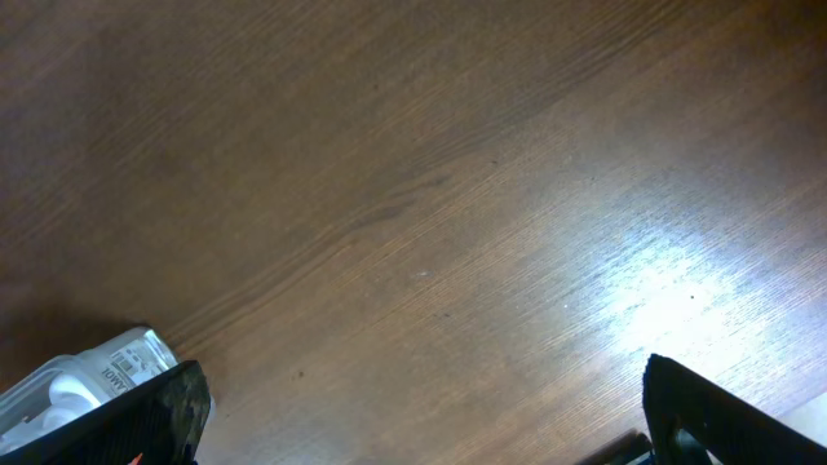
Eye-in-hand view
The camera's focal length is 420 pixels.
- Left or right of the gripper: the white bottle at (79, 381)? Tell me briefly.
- Measured against the claw, the white bottle at (79, 381) lies left.
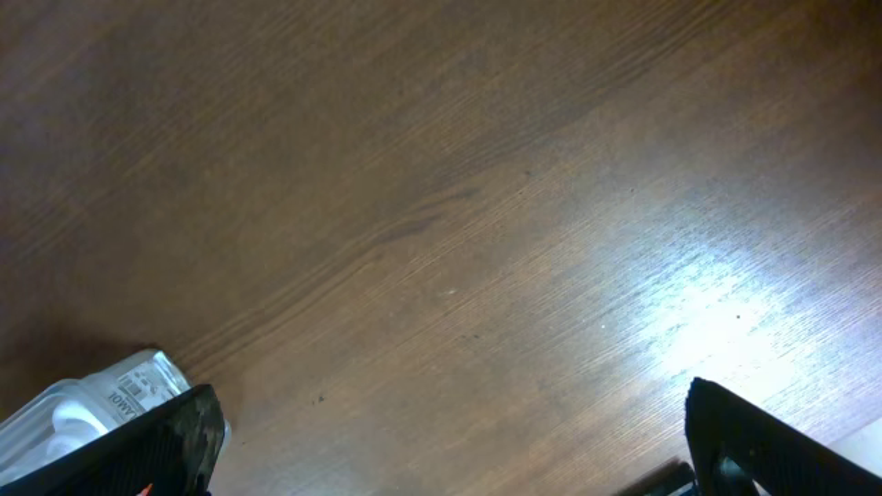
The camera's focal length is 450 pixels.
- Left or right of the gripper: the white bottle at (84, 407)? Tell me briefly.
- Measured against the claw, the white bottle at (84, 407) lies left.
